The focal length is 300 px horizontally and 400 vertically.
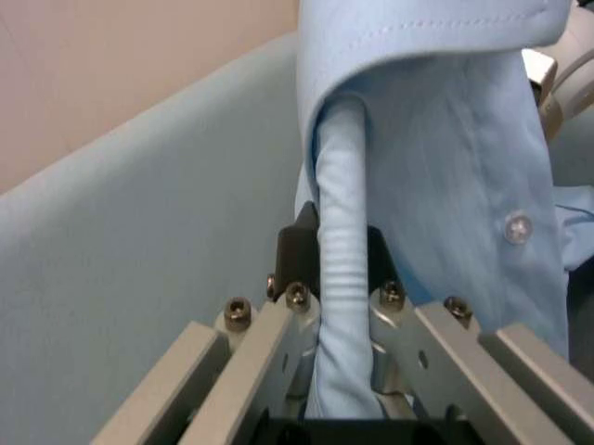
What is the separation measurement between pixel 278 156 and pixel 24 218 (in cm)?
45.5

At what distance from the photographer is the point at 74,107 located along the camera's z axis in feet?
1.674

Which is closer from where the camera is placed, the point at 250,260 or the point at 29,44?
the point at 29,44

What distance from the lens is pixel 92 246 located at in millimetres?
438

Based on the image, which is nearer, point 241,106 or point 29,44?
point 29,44

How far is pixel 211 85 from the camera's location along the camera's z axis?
0.604 meters

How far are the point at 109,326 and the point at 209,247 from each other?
0.189 m

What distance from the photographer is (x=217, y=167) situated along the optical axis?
0.589 m

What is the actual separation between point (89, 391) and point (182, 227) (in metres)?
0.230

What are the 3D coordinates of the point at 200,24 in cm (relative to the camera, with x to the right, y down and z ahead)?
(-20.6, -33.1, 65.7)

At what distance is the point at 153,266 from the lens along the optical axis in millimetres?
502

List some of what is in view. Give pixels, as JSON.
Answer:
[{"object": "blue shirt", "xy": [436, 138]}]

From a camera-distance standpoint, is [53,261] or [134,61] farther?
[134,61]

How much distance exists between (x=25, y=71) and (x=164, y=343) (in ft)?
1.258

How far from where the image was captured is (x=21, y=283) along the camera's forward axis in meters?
0.386

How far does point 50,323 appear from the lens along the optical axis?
1.330 feet

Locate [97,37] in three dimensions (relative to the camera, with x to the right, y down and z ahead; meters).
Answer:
(-0.344, -0.246, 0.519)

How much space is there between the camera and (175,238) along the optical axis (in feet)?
1.734
